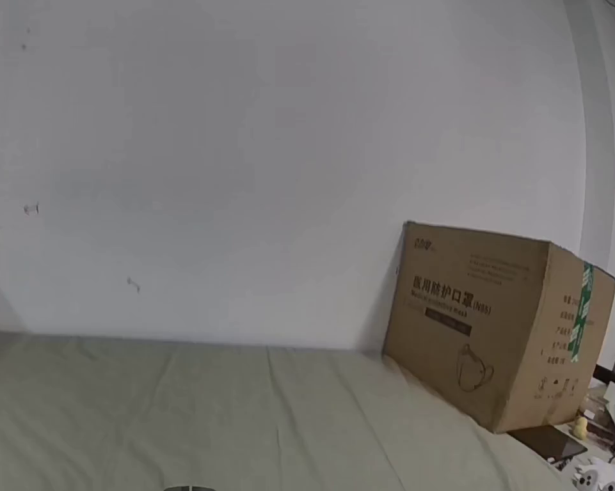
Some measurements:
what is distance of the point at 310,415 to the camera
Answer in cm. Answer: 72.9
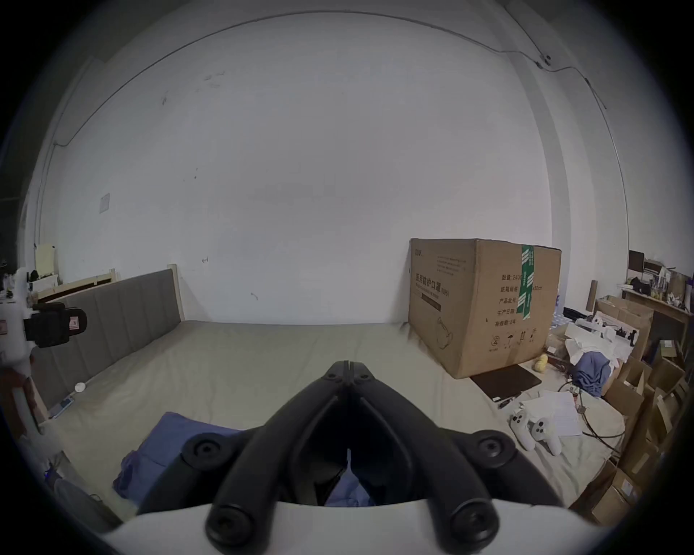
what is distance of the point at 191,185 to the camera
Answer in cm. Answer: 100.9
